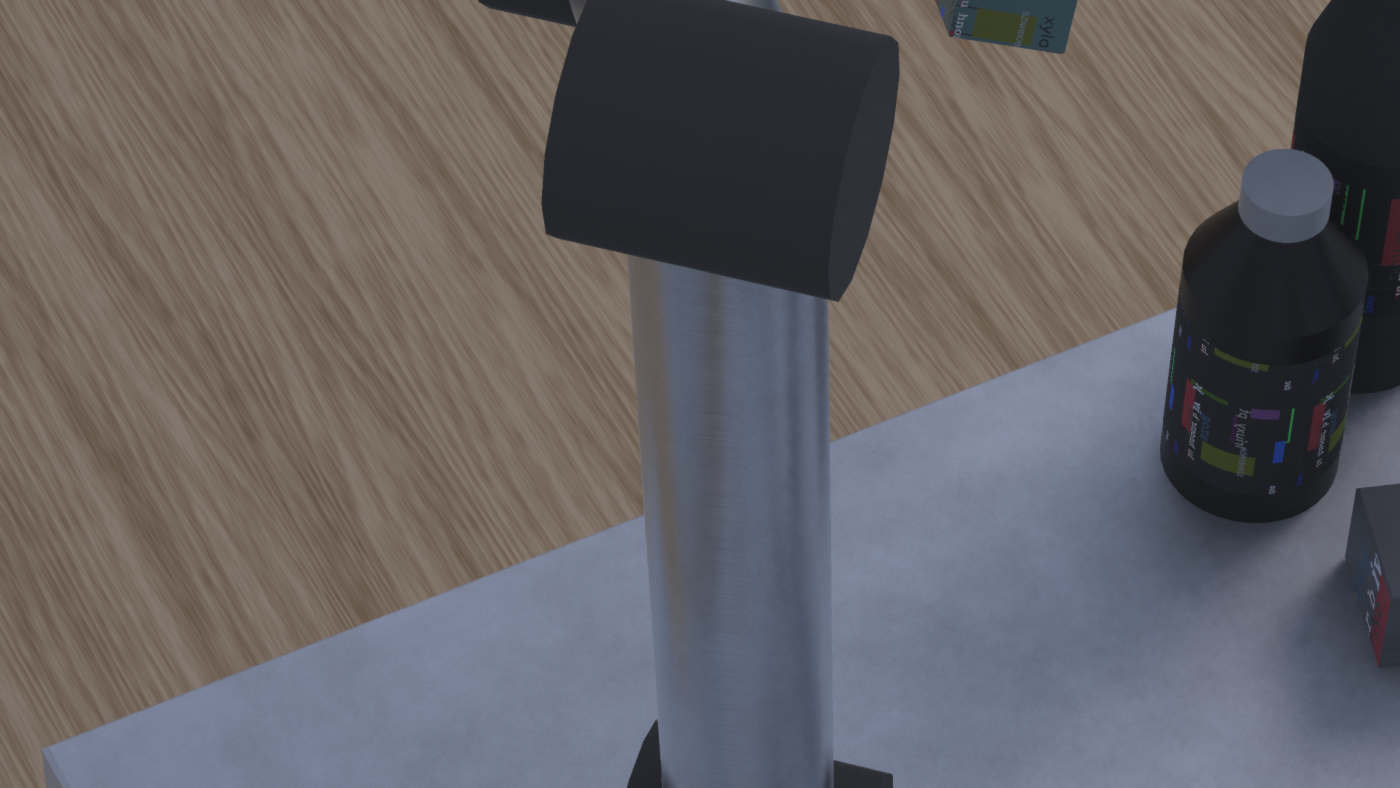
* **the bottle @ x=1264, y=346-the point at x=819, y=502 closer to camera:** the point at x=819, y=502
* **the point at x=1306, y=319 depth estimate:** 5.9 ft
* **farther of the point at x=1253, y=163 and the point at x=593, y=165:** the point at x=1253, y=163
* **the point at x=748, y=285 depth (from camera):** 4.4 ft
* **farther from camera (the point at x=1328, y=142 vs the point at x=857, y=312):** the point at x=857, y=312
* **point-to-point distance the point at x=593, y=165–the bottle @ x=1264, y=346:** 1.8 ft
